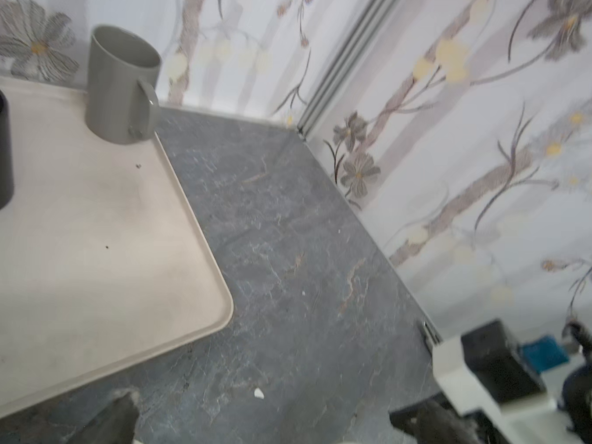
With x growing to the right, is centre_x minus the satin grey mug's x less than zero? no
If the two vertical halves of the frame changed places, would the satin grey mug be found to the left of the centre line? no
